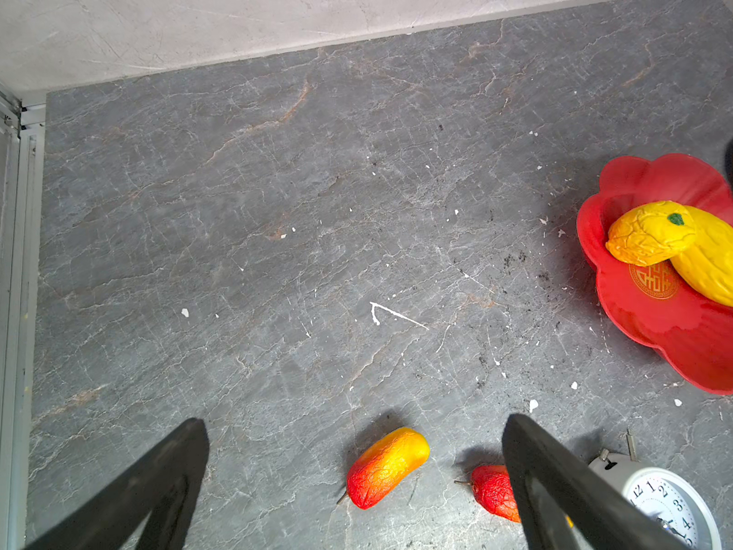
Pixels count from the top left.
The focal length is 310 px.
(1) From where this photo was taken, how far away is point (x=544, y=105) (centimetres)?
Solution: 45.5cm.
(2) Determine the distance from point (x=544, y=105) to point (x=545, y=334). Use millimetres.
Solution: 318mm.
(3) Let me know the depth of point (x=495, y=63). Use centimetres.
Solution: 47.3cm.
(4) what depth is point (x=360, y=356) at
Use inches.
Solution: 13.1in.
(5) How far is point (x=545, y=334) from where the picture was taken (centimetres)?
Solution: 35.6cm.
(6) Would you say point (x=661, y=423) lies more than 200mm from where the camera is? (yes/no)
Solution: Yes.
